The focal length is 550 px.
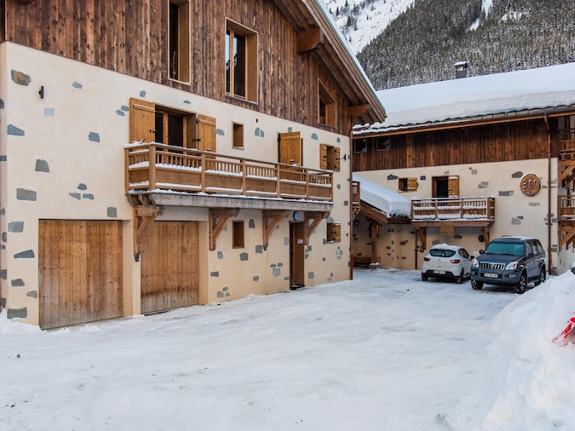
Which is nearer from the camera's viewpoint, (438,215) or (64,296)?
(64,296)

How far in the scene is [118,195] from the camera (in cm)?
1247

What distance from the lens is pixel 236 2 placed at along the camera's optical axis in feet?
53.8

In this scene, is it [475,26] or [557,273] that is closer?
[557,273]

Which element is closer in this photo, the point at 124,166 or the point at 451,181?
the point at 124,166

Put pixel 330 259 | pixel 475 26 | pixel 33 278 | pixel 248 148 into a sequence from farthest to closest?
pixel 475 26
pixel 330 259
pixel 248 148
pixel 33 278

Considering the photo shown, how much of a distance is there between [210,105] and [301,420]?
11202 mm

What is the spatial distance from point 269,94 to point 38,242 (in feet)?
30.6

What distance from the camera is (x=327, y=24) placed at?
18848mm

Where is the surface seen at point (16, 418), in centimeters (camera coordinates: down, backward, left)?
(213, -570, 285)

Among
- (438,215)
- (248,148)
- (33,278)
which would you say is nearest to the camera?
(33,278)

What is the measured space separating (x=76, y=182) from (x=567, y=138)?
20887 mm

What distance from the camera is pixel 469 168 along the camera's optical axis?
26.2 meters

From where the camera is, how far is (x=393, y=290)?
1854cm

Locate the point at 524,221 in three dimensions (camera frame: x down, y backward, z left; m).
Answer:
(0.27, -24.62, -10.42)

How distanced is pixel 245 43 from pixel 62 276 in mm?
9570

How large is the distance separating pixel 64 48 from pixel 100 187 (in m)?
3.08

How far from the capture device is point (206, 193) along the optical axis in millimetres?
13369

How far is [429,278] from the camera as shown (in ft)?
74.0

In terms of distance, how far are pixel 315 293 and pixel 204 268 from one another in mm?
3797

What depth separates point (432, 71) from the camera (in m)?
68.4

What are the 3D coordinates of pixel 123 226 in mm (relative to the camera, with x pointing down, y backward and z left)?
(272, -12812, 3893)

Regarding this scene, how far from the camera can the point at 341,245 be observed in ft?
68.9
